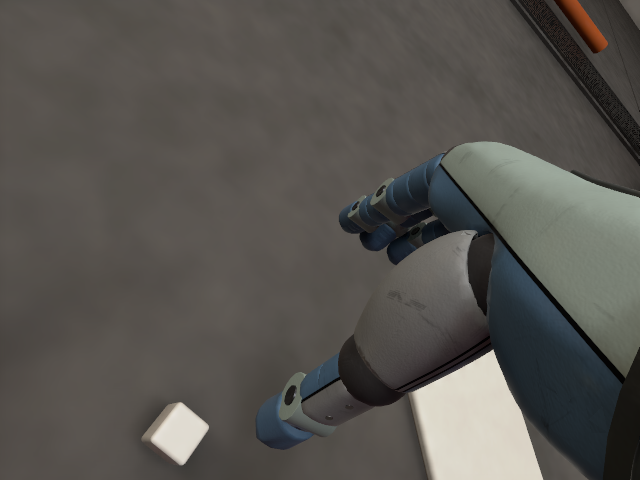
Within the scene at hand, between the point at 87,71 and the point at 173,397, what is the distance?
300 mm

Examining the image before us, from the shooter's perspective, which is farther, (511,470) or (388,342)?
(511,470)

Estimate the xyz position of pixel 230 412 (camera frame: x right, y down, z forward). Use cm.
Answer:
(-7.3, 14.1, 31.9)

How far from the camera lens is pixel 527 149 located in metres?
0.96

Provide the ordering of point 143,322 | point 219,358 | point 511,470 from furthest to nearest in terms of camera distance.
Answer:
1. point 511,470
2. point 219,358
3. point 143,322

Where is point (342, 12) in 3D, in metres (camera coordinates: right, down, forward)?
(0.039, -0.397, 0.679)

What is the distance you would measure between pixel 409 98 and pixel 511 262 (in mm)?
701

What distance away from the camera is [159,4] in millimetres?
440

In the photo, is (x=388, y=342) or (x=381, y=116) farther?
(x=381, y=116)

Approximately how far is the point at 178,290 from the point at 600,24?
12.102 ft

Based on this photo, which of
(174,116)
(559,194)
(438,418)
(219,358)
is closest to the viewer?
(559,194)

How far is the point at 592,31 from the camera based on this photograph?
74.19 inches

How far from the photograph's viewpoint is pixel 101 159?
0.34 meters

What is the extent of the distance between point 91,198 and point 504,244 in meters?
0.34

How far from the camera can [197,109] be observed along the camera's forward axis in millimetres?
416

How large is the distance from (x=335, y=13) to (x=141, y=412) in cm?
65.6

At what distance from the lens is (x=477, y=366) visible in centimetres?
50.3

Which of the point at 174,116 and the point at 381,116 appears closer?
the point at 174,116

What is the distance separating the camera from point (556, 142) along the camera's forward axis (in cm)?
112.1

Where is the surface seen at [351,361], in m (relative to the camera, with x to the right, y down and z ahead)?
(0.008, 0.029, 0.093)

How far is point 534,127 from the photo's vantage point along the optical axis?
3.465ft

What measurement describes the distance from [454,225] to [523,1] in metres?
1.78

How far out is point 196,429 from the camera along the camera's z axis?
0.27 meters
